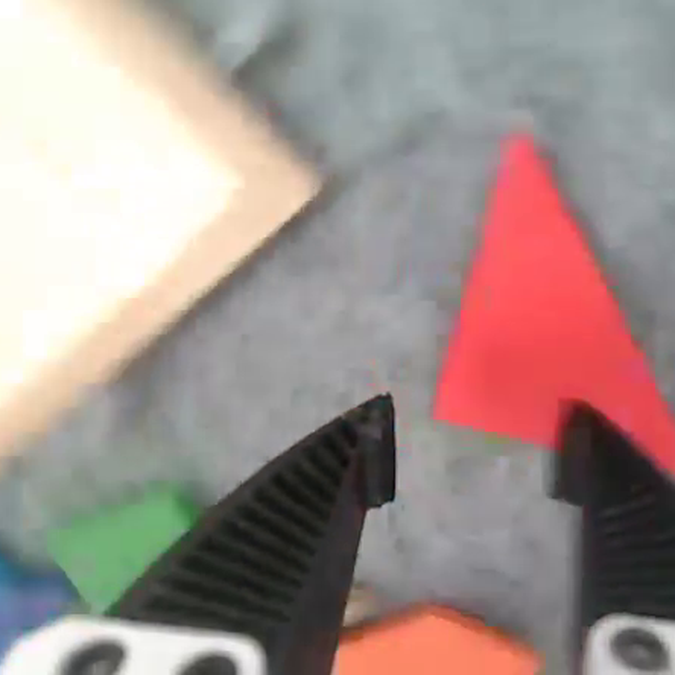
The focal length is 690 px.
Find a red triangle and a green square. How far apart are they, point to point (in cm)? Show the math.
Red triangle: pixel (543, 339), depth ≈ 16.1 cm
Green square: pixel (104, 549), depth ≈ 17.1 cm
Difference across the image ≈ 11.9 cm
Depth difference = 17.1 − 16.1 = 1.0 cm
Total distance = √(difference across the image² + depth difference²) = √(11.9² + 1.0²) = 11.9 cm
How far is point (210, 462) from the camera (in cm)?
17.3
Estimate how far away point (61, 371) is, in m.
0.15
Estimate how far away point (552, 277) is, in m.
0.15
